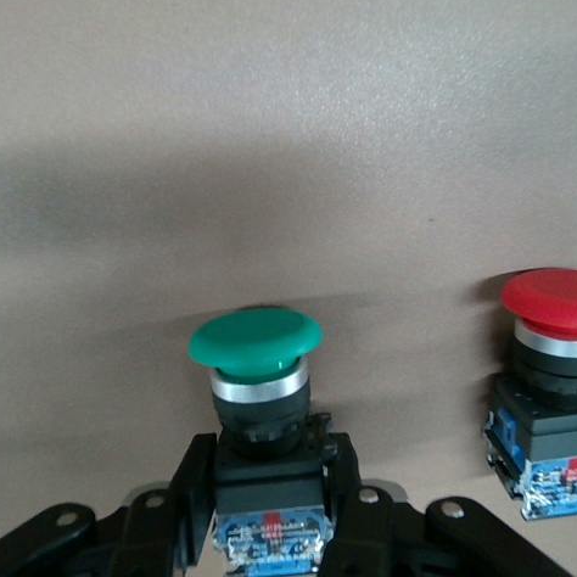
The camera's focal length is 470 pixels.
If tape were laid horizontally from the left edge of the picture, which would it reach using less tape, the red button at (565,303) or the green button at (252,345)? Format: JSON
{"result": "the green button"}
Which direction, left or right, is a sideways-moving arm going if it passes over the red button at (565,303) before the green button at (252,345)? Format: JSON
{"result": "left"}
